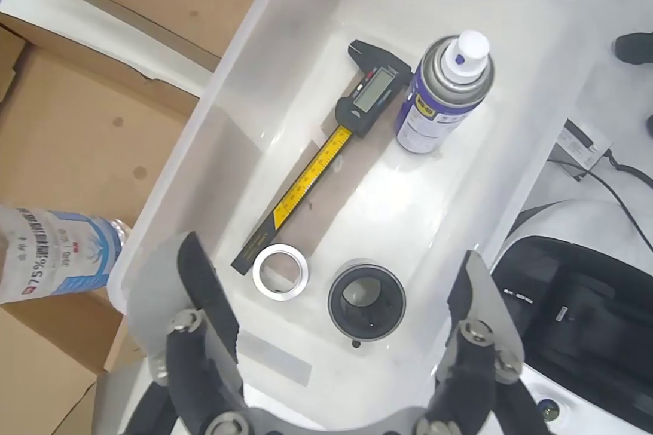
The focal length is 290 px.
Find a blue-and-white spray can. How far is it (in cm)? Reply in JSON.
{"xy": [454, 76], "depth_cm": 14.7}
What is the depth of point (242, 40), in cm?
17.0
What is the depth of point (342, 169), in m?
0.259
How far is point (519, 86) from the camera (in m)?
0.231
